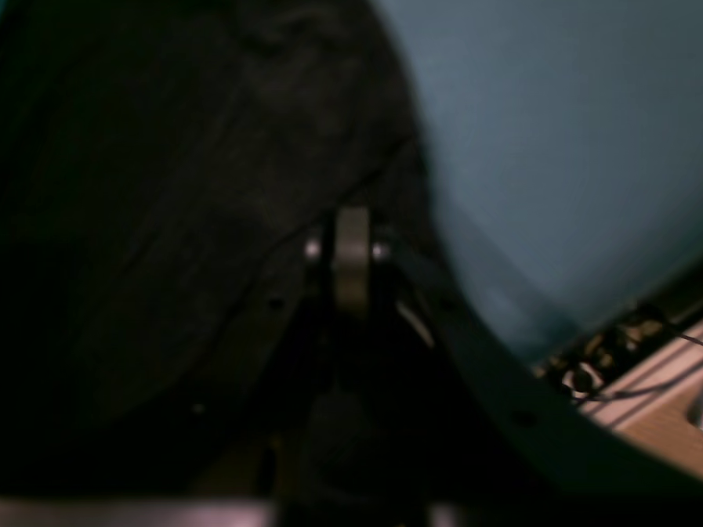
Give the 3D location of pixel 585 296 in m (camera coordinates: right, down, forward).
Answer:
(0.077, 0.011, 0.139)

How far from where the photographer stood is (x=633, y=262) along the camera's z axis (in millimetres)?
133

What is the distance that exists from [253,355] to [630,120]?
141 millimetres

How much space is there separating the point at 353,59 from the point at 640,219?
141 mm

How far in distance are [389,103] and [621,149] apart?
0.094 metres

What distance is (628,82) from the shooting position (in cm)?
13.9

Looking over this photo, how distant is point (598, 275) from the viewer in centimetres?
13.8

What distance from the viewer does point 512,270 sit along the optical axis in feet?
0.499

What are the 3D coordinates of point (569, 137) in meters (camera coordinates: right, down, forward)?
(0.076, -0.044, 0.147)

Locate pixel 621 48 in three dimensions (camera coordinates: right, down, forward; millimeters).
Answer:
(92, -73, 142)

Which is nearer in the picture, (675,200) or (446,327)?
(446,327)

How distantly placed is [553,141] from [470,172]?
3.1 centimetres

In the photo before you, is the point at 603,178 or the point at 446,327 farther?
the point at 603,178

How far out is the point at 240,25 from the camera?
9.67 inches

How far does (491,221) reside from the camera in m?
0.158

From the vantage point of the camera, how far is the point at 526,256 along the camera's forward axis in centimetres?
15.0

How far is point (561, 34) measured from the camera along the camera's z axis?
15.3 cm

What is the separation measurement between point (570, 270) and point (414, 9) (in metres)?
0.132

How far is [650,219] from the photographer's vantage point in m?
0.131

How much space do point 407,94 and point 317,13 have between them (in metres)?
0.075

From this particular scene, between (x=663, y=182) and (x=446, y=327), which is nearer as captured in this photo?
(x=446, y=327)
